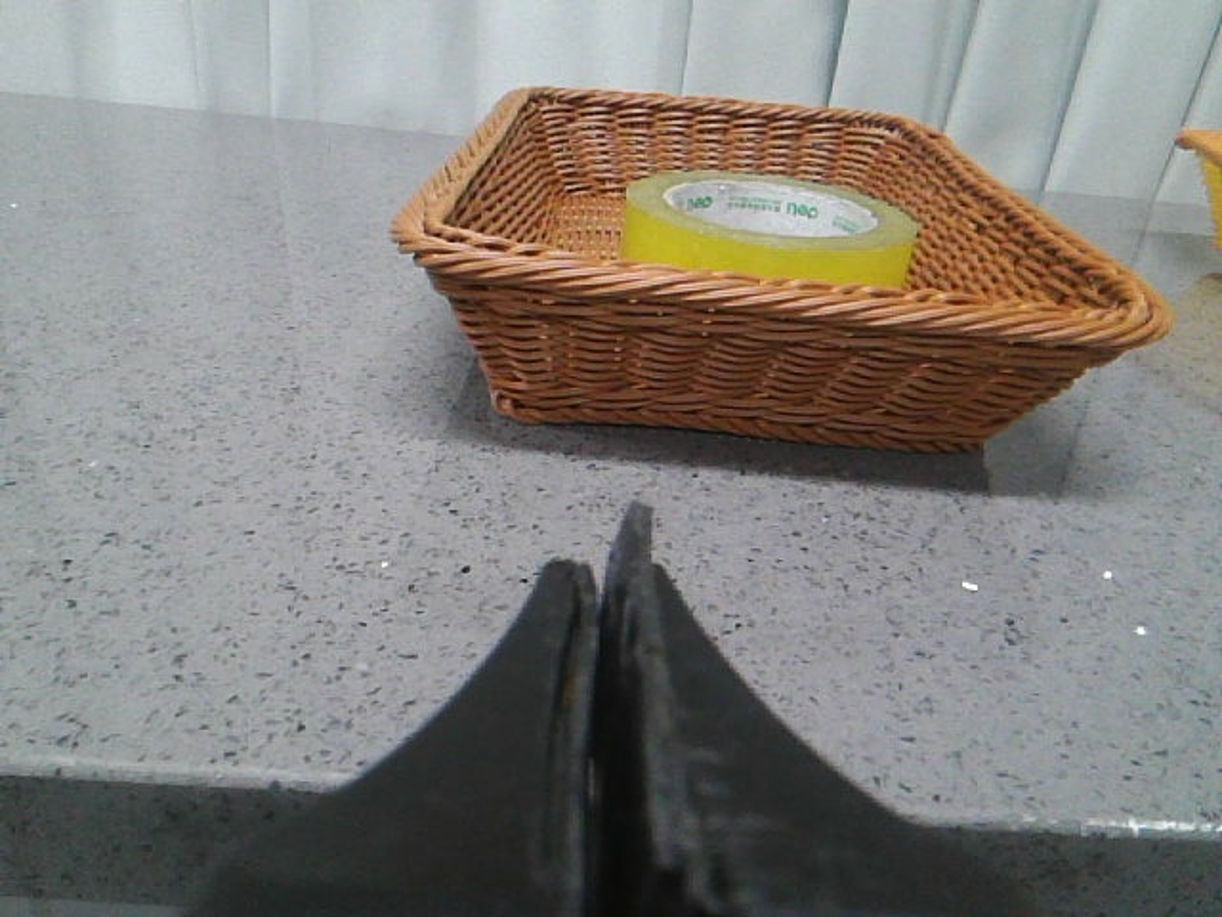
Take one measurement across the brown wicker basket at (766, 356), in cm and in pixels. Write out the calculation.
Real size ≈ 23.2 cm
Edges: (398, 244), (1162, 299)
Size in the image = √((1162 - 398)² + (299 - 244)²) = 766 px
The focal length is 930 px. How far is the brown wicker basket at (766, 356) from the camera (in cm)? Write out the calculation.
Distance = focal length · real size / size in the image = 930 · 23.2 / 766 = 28.2 cm
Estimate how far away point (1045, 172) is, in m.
0.771
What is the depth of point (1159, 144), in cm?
75.0
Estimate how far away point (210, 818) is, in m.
0.181
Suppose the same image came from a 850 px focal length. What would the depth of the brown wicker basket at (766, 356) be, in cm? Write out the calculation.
Distance = focal length · real size / size in the image = 850 · 23.2 / 766 = 25.7 cm
